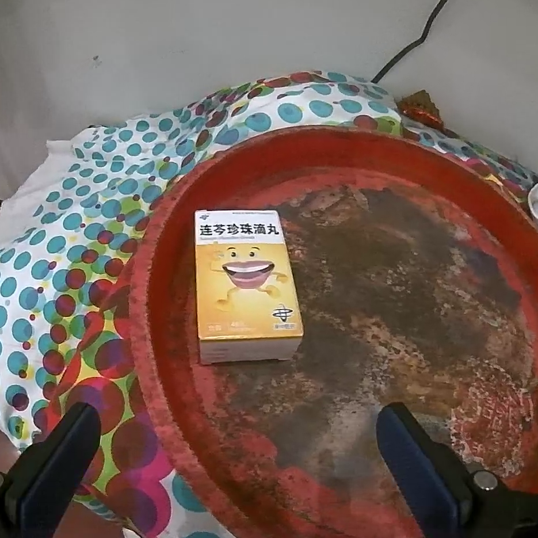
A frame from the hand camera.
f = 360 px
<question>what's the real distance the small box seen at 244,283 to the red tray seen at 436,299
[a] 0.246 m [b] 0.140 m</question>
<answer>[b] 0.140 m</answer>
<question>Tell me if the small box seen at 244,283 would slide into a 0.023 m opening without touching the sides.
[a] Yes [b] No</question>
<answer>[b] No</answer>
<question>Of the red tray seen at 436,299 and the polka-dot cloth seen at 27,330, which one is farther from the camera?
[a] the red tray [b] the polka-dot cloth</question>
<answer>[b] the polka-dot cloth</answer>
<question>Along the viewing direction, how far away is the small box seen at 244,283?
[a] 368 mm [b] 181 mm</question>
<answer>[b] 181 mm</answer>
